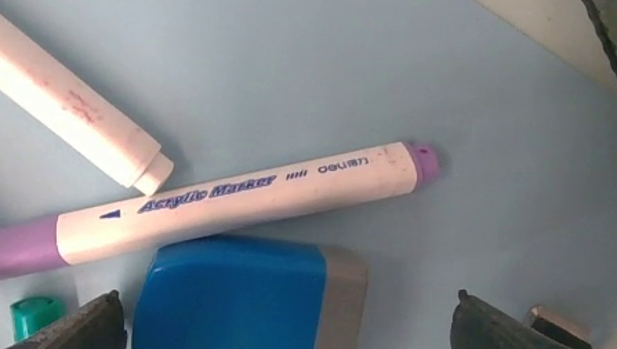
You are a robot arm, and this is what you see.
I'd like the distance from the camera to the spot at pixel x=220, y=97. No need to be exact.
14 cm

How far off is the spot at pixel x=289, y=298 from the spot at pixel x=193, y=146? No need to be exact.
4 cm

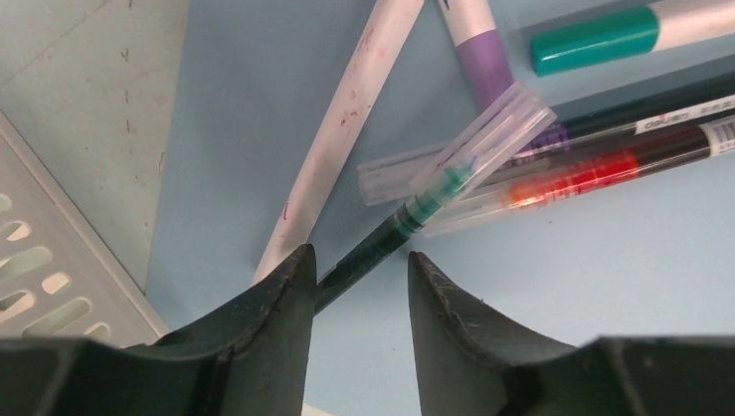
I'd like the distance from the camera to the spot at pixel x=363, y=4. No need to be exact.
14 cm

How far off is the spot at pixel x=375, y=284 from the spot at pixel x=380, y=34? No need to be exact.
9 cm

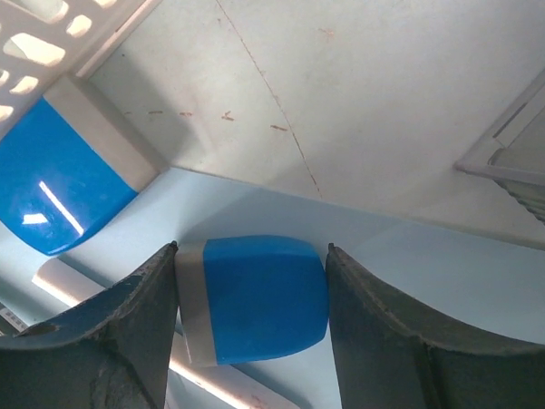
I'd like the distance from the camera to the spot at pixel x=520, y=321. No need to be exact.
16 cm

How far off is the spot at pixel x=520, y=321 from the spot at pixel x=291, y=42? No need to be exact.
15 cm

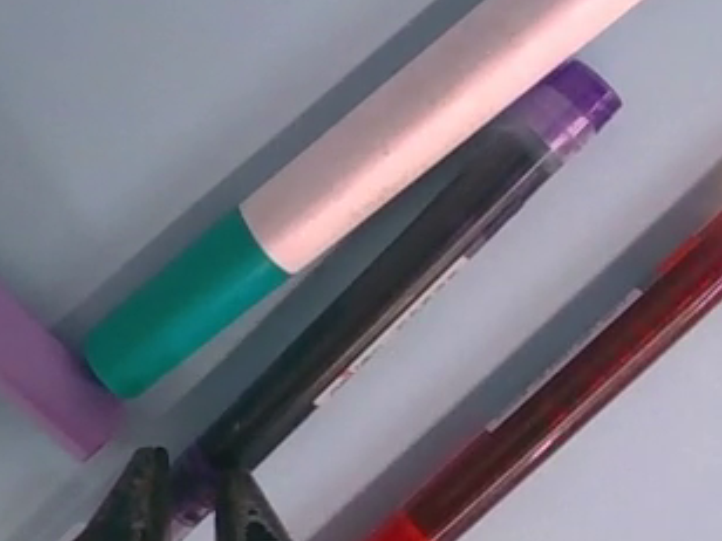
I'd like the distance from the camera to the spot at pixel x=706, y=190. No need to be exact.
16 cm

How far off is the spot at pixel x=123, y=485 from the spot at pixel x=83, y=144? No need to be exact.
5 cm

